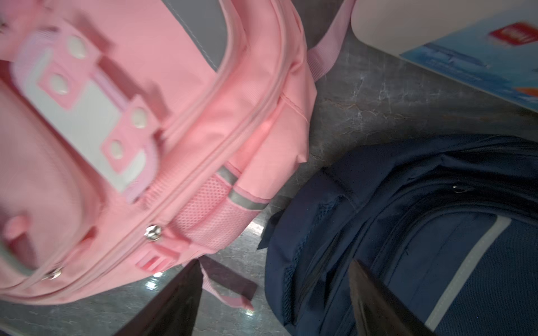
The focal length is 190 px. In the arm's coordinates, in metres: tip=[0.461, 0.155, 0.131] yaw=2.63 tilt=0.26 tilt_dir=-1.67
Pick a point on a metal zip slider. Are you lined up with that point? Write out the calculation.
Metal zip slider: at (153, 232)
Spot straight below the gripper: (283, 189)
Gap right in the picture ≈ -0.101 m
Gap up in the picture ≈ -0.013 m
Picture right, in the arm's axes = (cos(yaw), sin(yaw)) = (cos(2.63), sin(2.63)) = (-0.872, 0.490)
Picture up, in the arm's axes = (-sin(yaw), cos(yaw)) = (-0.490, -0.872)
Move = gap right * picture right + gap up * picture up = -0.101 * (-0.872, 0.490) + (-0.013) * (-0.490, -0.872) = (0.094, -0.038) m
Goal = tip + move = (0.461, 0.155) + (0.094, -0.038) = (0.555, 0.117) m
Length of the move = sqrt(0.094^2 + (-0.038)^2) = 0.101 m
Lined up (within 0.02 m)? 0.101 >= 0.02, so no
